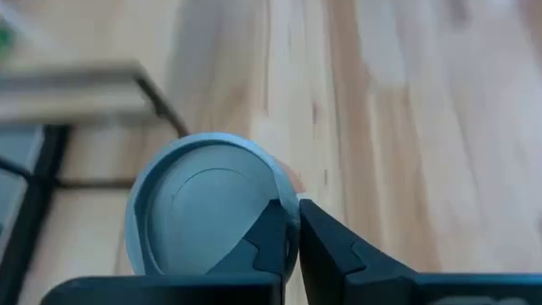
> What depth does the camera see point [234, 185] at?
11.2 cm
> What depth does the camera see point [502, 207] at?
27.8 cm
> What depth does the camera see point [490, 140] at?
30.5 cm
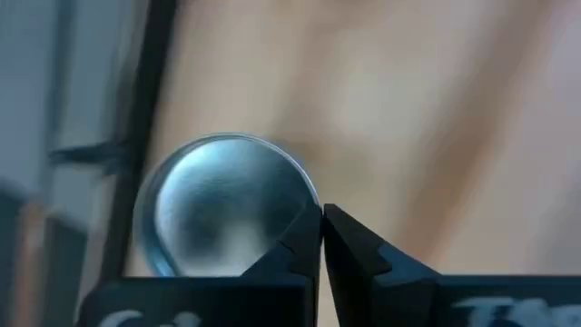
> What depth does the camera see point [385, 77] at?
18.8 cm
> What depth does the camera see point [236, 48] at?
21.6 cm
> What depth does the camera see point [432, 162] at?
18.5 cm
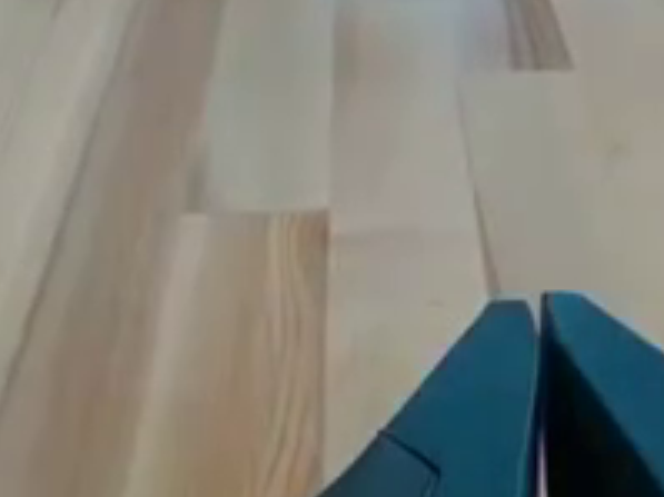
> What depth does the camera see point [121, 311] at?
29.4 cm
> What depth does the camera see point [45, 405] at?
27.0 cm
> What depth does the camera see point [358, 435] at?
25.8 cm
